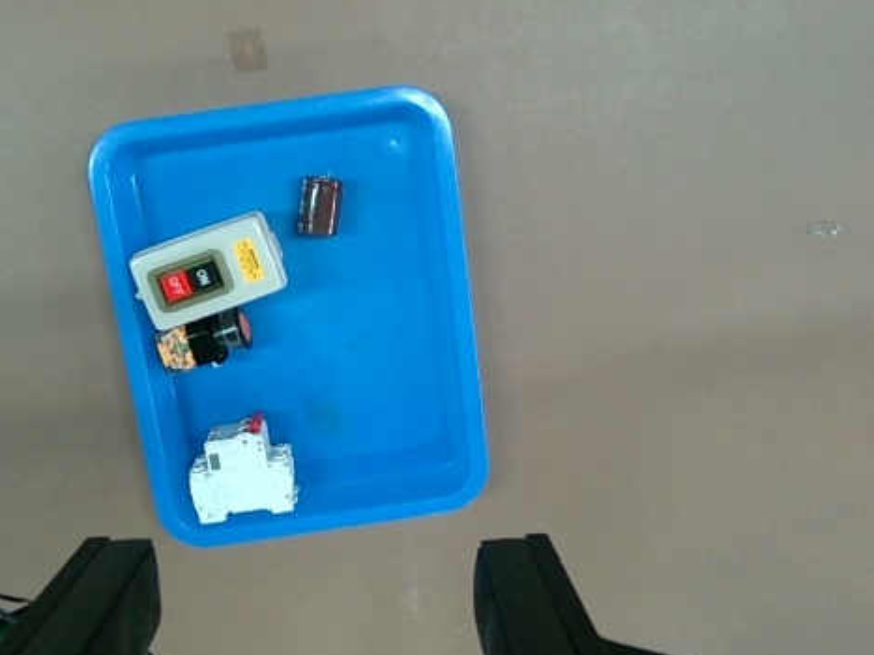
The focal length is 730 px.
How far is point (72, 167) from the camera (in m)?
0.544
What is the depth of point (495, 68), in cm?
54.5
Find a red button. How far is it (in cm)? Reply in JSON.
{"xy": [176, 285], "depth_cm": 51.0}
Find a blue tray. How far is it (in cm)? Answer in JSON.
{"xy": [360, 369], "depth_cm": 58.5}
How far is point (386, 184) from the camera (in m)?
0.557
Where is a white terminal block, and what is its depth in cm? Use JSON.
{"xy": [242, 472], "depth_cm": 55.7}
